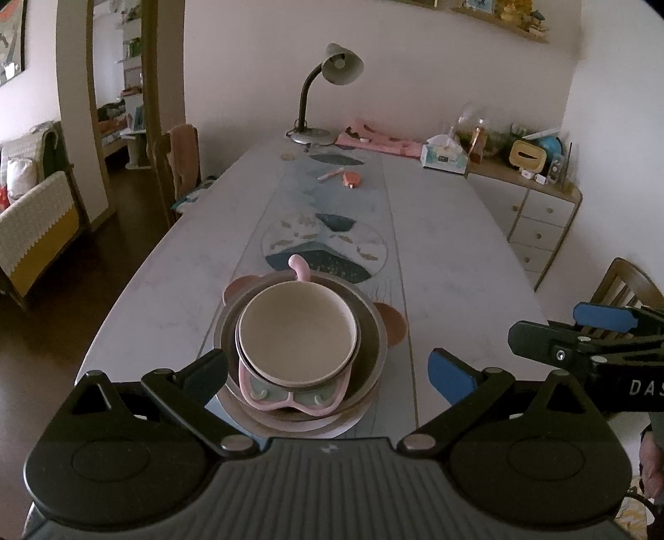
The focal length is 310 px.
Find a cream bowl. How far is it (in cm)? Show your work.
Pixel: (298, 333)
Edge pixels: (238, 334), (357, 334)
Size in the image = 357 - 238 = 119 px
Actual size ≈ 11.4 cm
Depth = focal length · actual size / size in the image = 310 · 11.4 / 119 = 29.7 cm
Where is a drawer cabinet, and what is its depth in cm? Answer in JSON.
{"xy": [535, 216], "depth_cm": 112.1}
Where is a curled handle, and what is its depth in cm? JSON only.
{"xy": [300, 268], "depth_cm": 35.9}
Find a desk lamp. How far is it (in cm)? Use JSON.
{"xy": [344, 68], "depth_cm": 90.2}
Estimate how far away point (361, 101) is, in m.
1.24
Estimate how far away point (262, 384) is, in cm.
27.4
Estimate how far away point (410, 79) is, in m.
1.14
